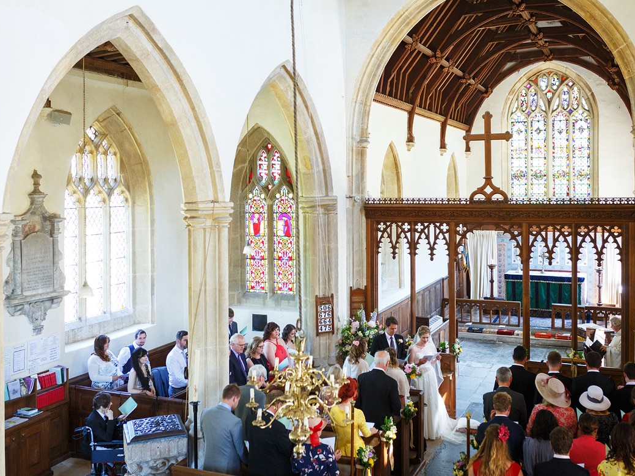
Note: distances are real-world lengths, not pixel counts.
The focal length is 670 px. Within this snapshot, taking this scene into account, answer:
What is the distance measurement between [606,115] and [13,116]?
1440cm

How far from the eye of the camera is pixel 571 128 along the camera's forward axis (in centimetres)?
1635

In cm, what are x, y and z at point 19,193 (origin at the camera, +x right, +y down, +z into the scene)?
(-331, -49, 749)

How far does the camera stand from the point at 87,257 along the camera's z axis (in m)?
9.04

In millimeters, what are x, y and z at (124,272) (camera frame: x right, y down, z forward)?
(-2787, 498, 9688)

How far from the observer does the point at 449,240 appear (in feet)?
30.7

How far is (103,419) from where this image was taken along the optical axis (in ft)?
21.2

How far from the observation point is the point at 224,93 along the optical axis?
689cm

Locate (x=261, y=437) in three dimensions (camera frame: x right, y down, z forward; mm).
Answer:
(-379, 1354, 4546)

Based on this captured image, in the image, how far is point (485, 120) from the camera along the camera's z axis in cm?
909

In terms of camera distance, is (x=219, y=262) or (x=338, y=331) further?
(x=338, y=331)

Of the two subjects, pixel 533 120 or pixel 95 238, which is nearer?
pixel 95 238

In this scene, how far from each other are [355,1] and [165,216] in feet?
13.8

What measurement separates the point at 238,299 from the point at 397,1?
5.46 meters

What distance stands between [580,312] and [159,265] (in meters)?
8.80

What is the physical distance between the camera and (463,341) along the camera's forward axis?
1338 centimetres

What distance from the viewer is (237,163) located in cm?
1154

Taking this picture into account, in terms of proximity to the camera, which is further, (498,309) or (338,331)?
(498,309)

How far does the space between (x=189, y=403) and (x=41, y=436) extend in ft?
6.22

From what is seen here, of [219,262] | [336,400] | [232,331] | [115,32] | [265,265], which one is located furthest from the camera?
[265,265]

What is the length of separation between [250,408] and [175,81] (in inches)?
122

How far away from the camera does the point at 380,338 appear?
313 inches

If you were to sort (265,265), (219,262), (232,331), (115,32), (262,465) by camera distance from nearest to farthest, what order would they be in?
(262,465), (115,32), (219,262), (232,331), (265,265)
